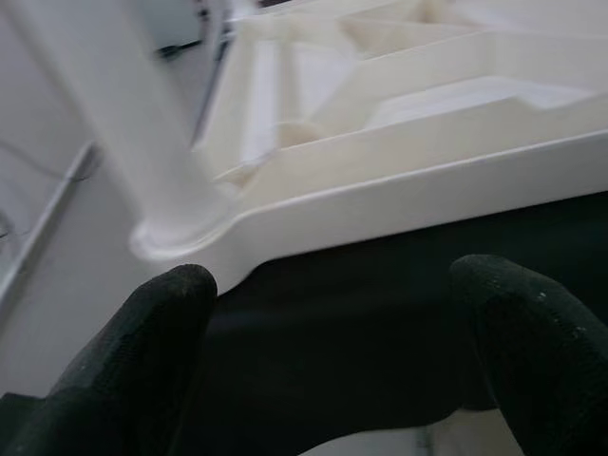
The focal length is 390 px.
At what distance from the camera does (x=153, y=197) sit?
7.85 inches

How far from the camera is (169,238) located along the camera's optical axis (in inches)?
8.38

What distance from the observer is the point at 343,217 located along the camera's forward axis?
0.741ft

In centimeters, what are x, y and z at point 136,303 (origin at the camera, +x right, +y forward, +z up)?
(-3.5, 7.6, -1.4)

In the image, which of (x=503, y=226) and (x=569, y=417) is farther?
(x=503, y=226)

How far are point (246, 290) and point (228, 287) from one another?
0.011 m

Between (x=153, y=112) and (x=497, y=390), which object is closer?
(x=497, y=390)

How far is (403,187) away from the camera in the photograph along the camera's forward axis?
0.213 metres

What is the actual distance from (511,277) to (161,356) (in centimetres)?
6.9

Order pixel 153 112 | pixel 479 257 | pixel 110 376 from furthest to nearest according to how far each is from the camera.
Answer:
pixel 153 112, pixel 479 257, pixel 110 376

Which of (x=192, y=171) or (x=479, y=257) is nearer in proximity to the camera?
(x=479, y=257)

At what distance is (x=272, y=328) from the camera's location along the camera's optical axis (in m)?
0.225

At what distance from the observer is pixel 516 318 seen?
2.83 inches

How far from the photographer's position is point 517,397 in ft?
0.241

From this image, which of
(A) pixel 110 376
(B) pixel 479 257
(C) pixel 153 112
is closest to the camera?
(A) pixel 110 376

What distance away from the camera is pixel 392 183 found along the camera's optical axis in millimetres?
210

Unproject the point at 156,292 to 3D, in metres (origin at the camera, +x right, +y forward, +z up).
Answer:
(-0.032, 0.079, -0.012)

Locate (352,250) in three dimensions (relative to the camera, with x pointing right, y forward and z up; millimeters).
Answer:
(24, 245, -12)

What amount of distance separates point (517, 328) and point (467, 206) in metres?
0.173

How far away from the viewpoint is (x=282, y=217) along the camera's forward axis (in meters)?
0.221

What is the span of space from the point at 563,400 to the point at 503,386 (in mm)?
16

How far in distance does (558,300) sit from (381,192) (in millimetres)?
149

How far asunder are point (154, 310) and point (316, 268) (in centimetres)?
17.2
